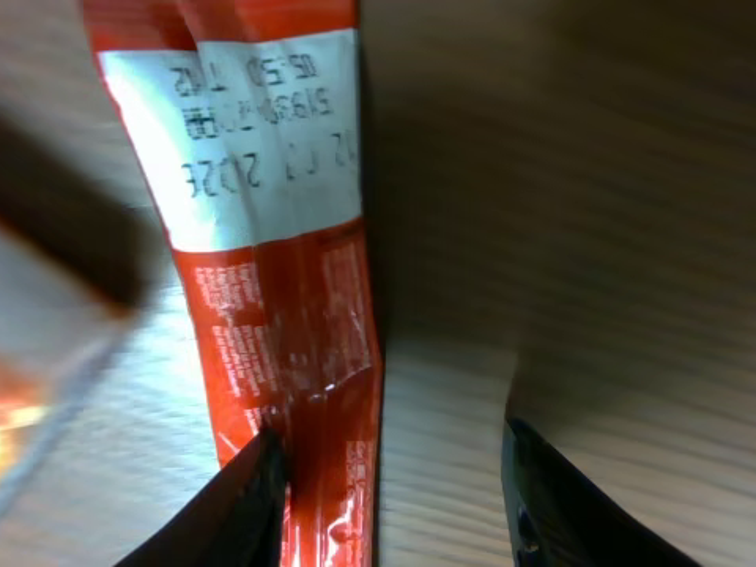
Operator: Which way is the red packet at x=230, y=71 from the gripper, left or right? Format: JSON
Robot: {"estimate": "left"}
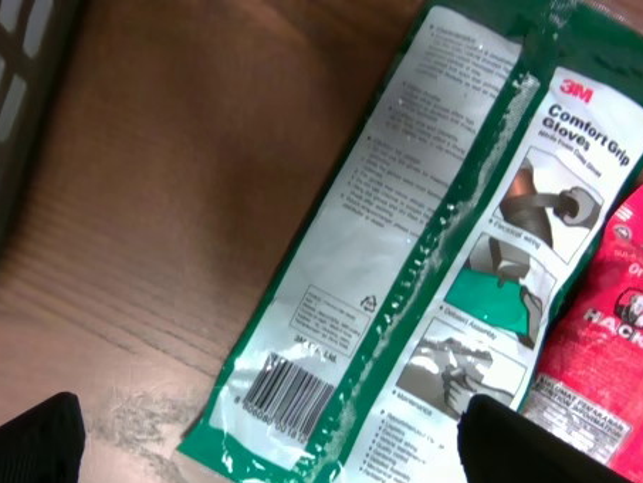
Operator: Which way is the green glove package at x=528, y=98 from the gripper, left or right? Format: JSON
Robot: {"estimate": "right"}
